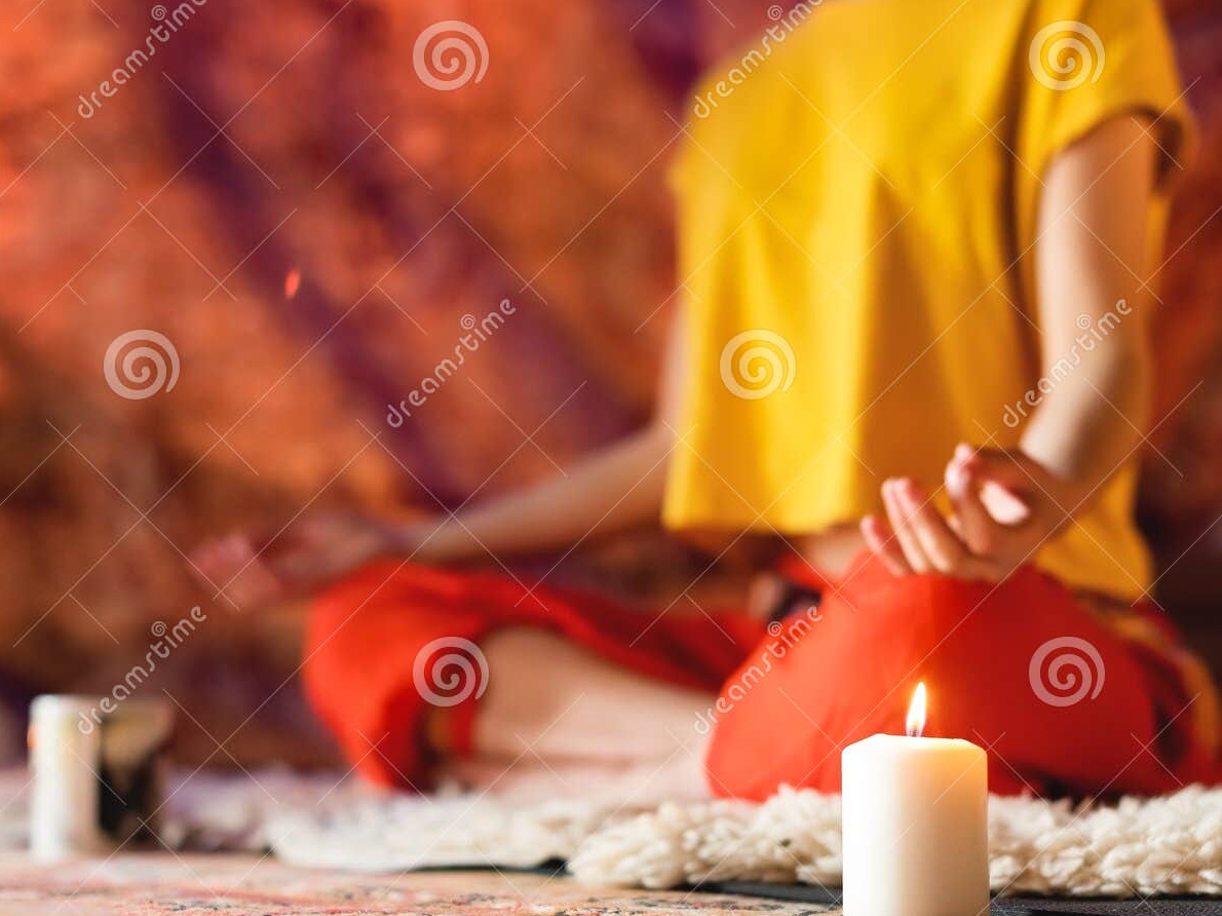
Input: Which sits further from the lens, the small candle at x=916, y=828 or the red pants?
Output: The red pants.
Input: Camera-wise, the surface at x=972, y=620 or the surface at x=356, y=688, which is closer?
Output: The surface at x=972, y=620 is nearer the lens.
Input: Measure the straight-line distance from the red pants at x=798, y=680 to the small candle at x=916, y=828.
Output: ~27 cm
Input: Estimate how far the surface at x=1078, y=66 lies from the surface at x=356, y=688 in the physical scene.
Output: Estimated: 71 cm.
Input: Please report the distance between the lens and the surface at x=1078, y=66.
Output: Maybe 174 cm.
